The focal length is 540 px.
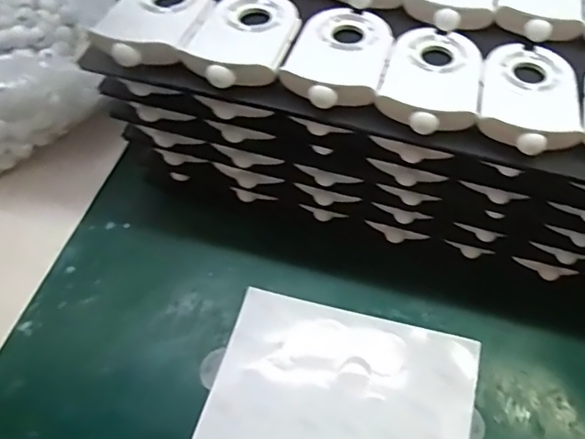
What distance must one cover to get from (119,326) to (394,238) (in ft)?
0.673

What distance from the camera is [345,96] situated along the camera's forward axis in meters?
0.308

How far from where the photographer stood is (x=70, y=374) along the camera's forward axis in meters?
0.391

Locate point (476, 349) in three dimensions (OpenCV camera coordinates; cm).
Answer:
(13.3, 9.3, 36.8)

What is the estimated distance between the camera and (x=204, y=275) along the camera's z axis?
42.1 centimetres

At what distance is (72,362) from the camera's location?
1.296ft

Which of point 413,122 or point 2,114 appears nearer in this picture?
point 413,122

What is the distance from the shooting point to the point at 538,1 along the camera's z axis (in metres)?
0.341

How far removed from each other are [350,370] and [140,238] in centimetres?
19.4

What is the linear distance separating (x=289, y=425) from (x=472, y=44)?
0.900ft

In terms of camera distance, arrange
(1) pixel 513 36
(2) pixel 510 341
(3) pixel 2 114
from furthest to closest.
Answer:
(3) pixel 2 114 > (2) pixel 510 341 > (1) pixel 513 36

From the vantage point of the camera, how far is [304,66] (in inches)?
12.58

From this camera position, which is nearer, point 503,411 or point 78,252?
point 503,411

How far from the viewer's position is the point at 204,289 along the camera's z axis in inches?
16.25

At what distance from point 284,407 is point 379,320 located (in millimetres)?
87

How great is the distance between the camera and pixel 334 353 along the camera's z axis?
0.379 m

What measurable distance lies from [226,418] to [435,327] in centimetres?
15.5

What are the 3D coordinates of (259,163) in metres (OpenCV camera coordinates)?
(-0.020, -0.040, 0.391)

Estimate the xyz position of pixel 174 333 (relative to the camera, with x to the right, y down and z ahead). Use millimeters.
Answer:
(-78, 79, 397)

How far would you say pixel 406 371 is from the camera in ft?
1.187

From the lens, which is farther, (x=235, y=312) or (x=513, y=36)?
(x=235, y=312)

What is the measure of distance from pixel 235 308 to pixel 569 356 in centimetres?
24.8

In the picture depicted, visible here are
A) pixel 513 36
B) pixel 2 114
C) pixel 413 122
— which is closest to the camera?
pixel 413 122
